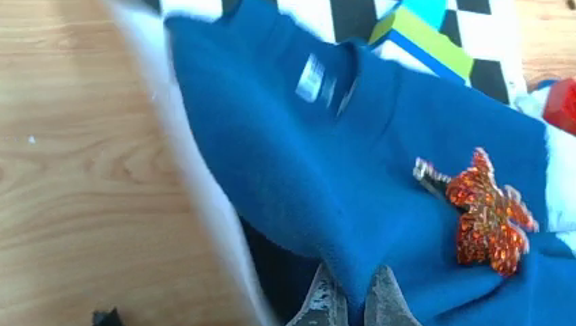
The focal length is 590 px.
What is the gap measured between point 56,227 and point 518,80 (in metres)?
0.344

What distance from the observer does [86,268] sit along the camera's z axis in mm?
297

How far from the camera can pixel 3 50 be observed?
30.6 cm

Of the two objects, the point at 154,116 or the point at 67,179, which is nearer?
the point at 67,179

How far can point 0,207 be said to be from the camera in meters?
0.289

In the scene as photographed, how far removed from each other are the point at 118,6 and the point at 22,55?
56 mm

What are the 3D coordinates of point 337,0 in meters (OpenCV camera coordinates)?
(0.034, -0.107, 0.396)

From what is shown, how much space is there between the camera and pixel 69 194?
11.89 inches

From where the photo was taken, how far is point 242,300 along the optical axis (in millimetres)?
322

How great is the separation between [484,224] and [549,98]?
0.246 m

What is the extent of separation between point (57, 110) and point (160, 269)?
94 mm

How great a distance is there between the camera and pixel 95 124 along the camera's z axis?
31.5cm

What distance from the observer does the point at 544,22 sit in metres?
0.482

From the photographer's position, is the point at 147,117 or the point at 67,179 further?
the point at 147,117

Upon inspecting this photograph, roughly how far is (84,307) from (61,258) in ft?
0.085

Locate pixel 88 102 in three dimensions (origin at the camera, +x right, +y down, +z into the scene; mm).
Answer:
(-100, -30, 317)

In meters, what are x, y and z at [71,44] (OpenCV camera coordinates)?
(-0.109, -0.060, 0.320)

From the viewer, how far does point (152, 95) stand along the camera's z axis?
13.01 inches

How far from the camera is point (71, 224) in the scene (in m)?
0.299

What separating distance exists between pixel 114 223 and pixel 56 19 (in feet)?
0.355
